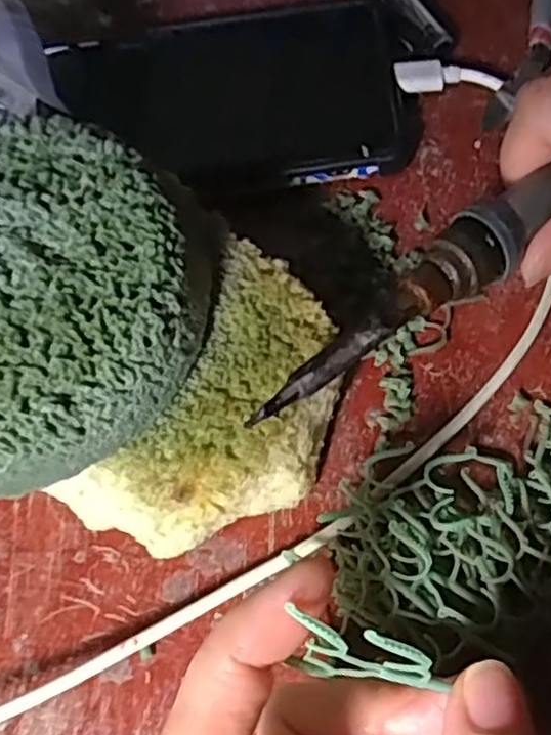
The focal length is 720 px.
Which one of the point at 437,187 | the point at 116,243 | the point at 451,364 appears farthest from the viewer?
the point at 437,187

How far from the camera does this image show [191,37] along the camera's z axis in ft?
1.000

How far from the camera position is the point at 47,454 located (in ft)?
0.610

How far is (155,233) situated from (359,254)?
0.083m

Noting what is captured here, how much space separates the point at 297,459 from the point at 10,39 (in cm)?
14.8

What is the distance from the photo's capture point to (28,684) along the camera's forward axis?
0.220m

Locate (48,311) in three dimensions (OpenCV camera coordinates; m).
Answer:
(-0.052, -0.012, 0.191)

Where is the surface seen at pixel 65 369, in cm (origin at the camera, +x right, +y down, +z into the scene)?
(-4.8, 0.2, 18.5)

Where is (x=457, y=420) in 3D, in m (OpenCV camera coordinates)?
(0.059, 0.018, 0.224)

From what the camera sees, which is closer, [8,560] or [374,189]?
[8,560]

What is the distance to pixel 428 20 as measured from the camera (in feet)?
0.929

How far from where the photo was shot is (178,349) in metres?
0.195

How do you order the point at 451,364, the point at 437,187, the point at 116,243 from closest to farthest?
the point at 116,243, the point at 451,364, the point at 437,187

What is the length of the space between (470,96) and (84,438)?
192mm

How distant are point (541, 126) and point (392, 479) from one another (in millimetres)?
111

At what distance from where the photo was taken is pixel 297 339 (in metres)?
0.205

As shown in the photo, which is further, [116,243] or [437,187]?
[437,187]

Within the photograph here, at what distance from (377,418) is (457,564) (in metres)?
0.057

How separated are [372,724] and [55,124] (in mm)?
179

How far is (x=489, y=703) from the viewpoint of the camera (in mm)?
141

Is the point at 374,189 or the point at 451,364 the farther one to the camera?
the point at 374,189

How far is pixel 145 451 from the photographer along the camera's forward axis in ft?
0.650

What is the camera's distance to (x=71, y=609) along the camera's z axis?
8.92 inches
